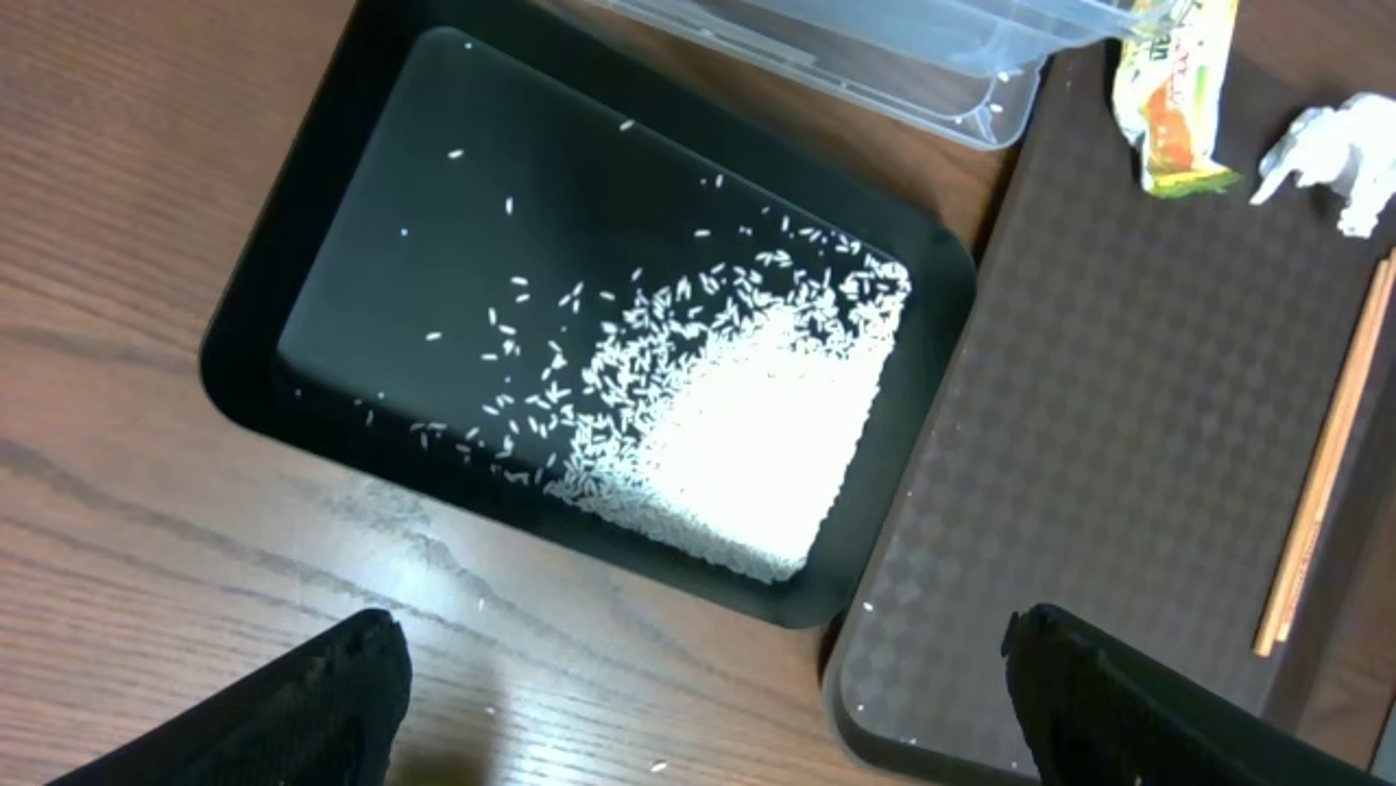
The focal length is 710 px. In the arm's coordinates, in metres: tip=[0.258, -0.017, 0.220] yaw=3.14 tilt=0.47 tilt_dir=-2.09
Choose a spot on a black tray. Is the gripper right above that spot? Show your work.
Black tray: pixel (289, 396)
Where the gripper would land: (576, 442)
Error right in the image ≈ -0.118 m
Error up in the image ≈ 0.021 m
Image right, in the arm's axes = (cos(yaw), sin(yaw)) = (cos(3.14), sin(3.14)) = (-1.000, 0.002)
Image up, in the arm's axes = (-sin(yaw), cos(yaw)) = (-0.002, -1.000)
Move = error right × image right + error up × image up = -0.118 × (-1.000, 0.002) + 0.021 × (-0.002, -1.000) = (0.118, -0.021) m
Goal = tip + move = (0.258, -0.017) + (0.118, -0.021) = (0.376, -0.038) m
Length of the move = √(0.118² + (-0.021)²) = 0.120 m
Lined up (within 0.02 m)? 0.120 ≥ 0.02, so no
